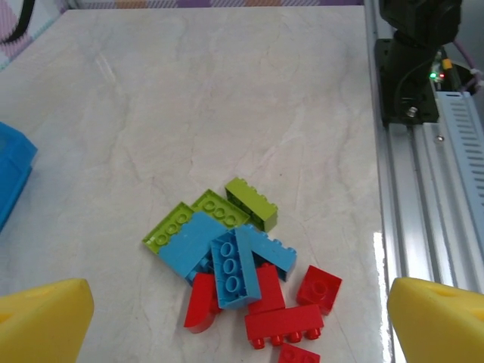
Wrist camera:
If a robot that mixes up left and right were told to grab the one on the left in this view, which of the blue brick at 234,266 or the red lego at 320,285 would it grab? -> the red lego
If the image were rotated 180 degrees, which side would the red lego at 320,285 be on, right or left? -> left
